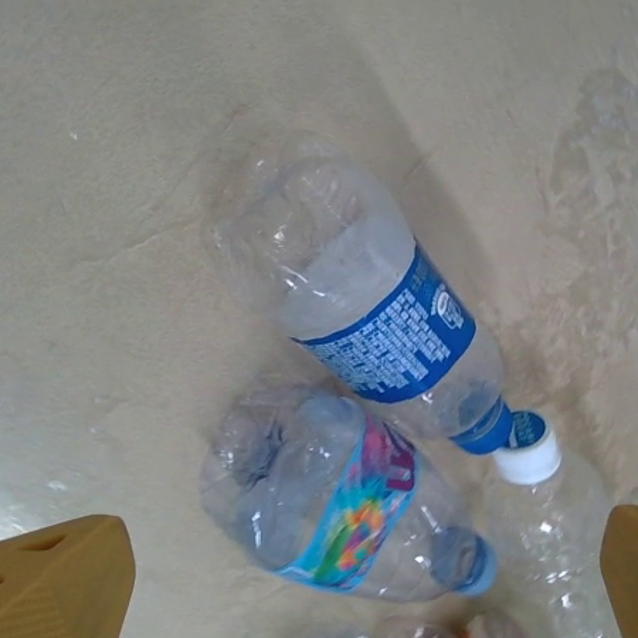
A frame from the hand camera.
less depth (the blue cap at (491,433) vs the bottle at (326,496)): The bottle.
width (the bottle at (326,496)): 0.064 metres.
3D distance between the blue cap at (491,433) and the bottle at (326,496): 0.083 metres.
